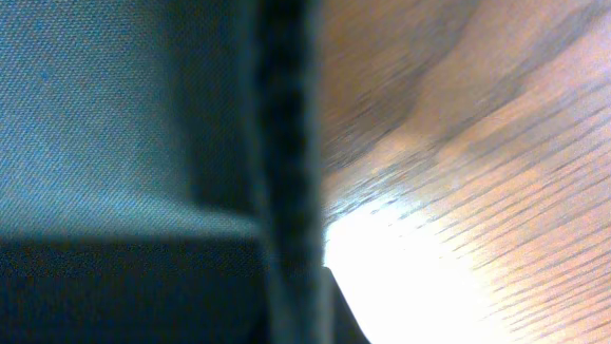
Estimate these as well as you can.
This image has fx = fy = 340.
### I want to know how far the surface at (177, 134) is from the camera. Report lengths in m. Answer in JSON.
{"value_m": 0.09}

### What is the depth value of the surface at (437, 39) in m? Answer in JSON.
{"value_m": 0.08}

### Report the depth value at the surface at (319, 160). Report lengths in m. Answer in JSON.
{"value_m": 0.09}

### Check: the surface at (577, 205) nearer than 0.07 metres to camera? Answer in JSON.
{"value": false}

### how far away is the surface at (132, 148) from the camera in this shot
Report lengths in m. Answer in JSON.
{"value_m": 0.09}

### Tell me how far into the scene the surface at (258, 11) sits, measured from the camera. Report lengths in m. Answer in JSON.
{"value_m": 0.08}

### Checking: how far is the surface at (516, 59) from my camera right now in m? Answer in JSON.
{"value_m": 0.08}

